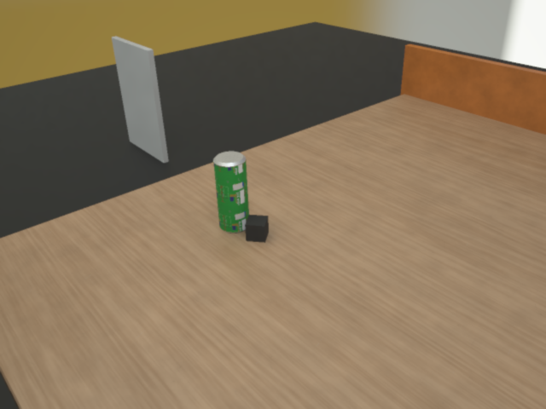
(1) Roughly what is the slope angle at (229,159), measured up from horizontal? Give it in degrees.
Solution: around 2°
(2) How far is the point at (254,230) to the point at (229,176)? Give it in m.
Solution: around 0.10 meters
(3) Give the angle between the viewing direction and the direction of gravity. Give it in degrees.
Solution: around 60°
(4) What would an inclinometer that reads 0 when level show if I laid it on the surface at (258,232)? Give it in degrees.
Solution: around 90°
